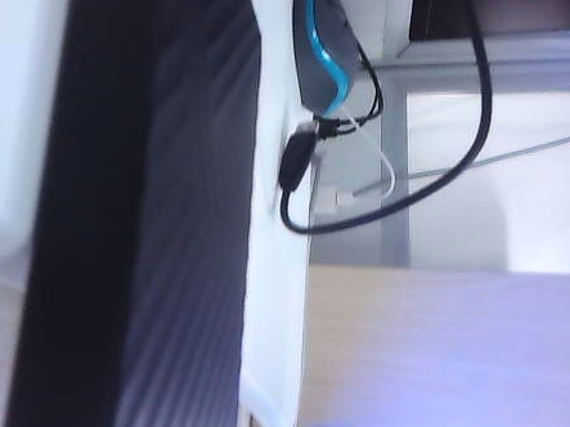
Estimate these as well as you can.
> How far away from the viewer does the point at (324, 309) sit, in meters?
roughly 0.592 meters
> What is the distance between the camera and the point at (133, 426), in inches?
roughly 2.9 inches
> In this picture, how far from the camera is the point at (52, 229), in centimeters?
roughly 7.2 centimeters
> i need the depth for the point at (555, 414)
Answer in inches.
roughly 21.2 inches
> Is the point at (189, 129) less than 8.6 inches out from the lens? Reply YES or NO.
YES
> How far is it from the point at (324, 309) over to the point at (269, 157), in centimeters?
roughly 33.8 centimeters
